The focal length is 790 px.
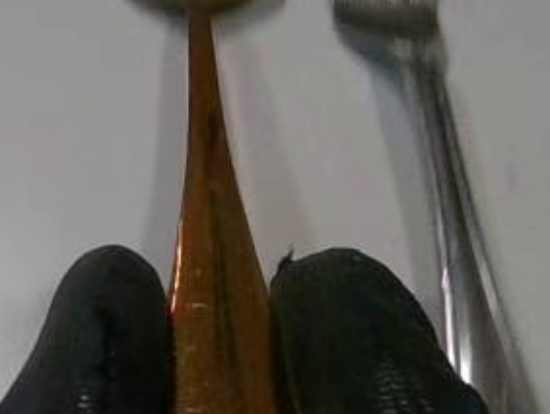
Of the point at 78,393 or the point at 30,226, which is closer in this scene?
the point at 78,393

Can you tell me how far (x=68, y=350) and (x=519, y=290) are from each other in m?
0.076

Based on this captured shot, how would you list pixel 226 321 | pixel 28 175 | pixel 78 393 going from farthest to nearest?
pixel 28 175
pixel 226 321
pixel 78 393

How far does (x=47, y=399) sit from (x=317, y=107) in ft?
0.286

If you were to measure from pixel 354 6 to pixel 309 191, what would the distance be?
4.3 centimetres

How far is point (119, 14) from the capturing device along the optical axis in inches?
5.84

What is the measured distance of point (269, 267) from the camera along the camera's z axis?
0.399 ft

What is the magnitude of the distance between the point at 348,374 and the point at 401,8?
0.320 ft

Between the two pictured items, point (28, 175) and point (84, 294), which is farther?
point (28, 175)

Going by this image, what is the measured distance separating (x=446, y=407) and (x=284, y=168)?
2.74 inches

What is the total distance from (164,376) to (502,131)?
85 mm

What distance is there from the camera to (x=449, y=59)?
0.154 metres

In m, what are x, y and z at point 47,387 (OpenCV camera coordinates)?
(-0.021, 0.017, 0.070)

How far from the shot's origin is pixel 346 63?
0.151 metres

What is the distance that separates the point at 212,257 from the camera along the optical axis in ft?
0.340

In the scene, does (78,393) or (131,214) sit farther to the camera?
(131,214)

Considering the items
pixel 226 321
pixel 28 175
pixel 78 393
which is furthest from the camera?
pixel 28 175

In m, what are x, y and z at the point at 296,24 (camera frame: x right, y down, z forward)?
(0.004, -0.035, 0.154)

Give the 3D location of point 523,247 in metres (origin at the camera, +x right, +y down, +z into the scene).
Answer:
(0.038, 0.007, 0.130)

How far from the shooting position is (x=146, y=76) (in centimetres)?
14.1

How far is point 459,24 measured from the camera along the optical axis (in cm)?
16.0

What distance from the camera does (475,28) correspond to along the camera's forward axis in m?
0.160

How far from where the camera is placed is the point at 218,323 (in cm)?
9.6
